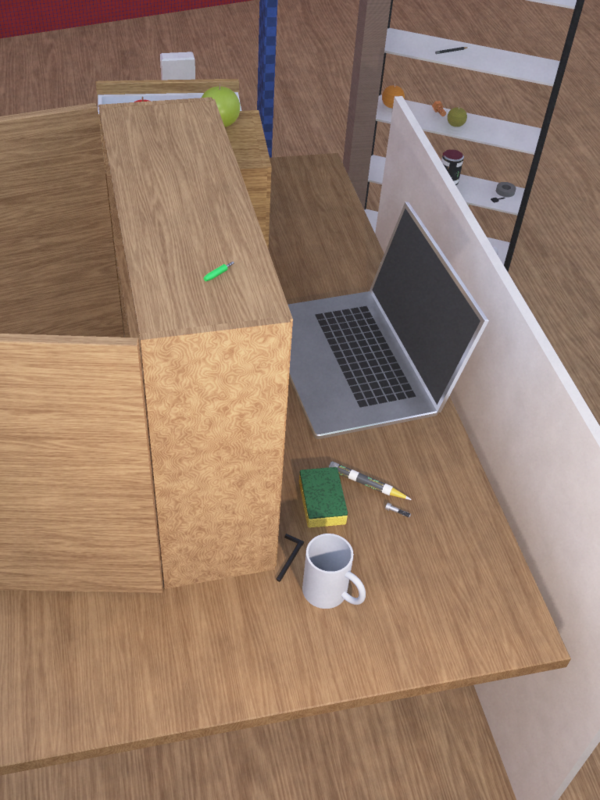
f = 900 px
depth from camera for the surface at (469, 23)
Measure in m. Use a full sentence.
In this image, the depth of the surface at (469, 23) is roughly 4.70 m.
Answer this for the image: the laptop at pixel (385, 340) closer to the camera than the hex key at pixel (291, 556)? Write 1 for yes and 0 for no.
0
The mug at pixel (327, 583) — depth, in m? Use a full sentence.
Looking through the camera, the mug at pixel (327, 583) is about 1.30 m away.
By how much does the camera's distance to the surface at (133, 587) exceed its distance to the plug at pixel (217, 272), in m? Use a full sentence.
The extra depth of the surface at (133, 587) over the plug at pixel (217, 272) is 0.27 m.
In terms of depth, which comes first from the camera: the surface at (423, 305) or the surface at (39, 525)? Use a full sentence.
Between the surface at (423, 305) and the surface at (39, 525), the lens is nearest to the surface at (39, 525).
